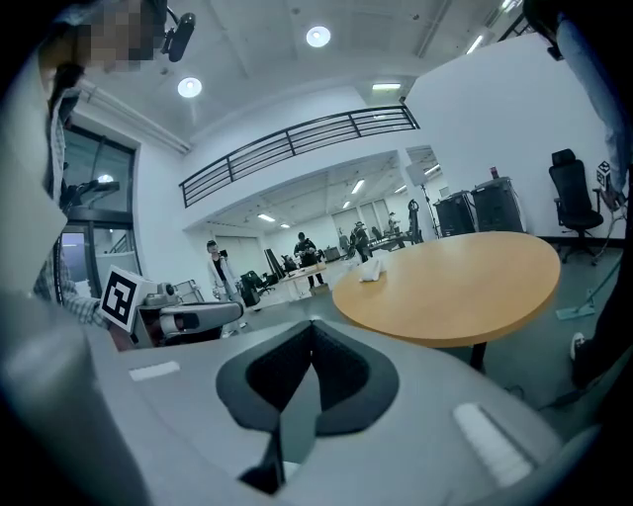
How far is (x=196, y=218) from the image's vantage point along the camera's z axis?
8.584 ft

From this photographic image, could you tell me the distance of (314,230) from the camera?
4.877m

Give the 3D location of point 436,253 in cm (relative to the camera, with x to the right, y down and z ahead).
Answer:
(55.6, 1.6, 59.1)

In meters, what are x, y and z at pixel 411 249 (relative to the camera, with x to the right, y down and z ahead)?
(0.593, -0.004, 0.849)

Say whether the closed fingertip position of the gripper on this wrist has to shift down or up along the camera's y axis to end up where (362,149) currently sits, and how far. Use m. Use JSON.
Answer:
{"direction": "up", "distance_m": 1.876}

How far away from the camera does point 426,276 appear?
0.433 meters

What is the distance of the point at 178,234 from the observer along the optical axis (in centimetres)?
253.0

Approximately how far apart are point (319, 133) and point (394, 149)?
144.4 cm

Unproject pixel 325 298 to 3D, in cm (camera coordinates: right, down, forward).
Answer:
(14.1, 79.5, 236.6)

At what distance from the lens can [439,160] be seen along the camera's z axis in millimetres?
2189

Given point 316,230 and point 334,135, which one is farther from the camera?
point 316,230

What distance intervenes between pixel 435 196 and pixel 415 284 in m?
5.637

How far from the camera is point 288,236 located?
16.166ft

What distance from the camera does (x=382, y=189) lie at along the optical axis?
4589 mm

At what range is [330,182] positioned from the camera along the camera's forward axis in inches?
143.41

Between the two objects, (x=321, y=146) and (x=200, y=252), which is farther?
(x=200, y=252)

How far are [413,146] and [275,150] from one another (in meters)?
2.708

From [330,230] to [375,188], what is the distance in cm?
208.2

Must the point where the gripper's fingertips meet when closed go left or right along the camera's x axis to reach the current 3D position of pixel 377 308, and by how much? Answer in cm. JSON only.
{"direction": "right", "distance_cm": 16.5}

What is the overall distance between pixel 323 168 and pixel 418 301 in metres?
2.620

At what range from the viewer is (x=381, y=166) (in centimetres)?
346.1

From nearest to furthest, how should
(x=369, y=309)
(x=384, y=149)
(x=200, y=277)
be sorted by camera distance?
(x=369, y=309), (x=384, y=149), (x=200, y=277)

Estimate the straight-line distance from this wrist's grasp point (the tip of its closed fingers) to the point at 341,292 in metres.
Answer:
0.493

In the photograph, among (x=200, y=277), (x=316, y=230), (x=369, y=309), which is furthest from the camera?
(x=316, y=230)

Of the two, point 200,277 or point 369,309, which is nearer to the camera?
point 369,309

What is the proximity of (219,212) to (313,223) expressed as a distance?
2.864 meters

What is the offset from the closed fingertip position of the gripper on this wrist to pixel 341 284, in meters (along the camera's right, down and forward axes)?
(0.120, 0.104, 0.568)
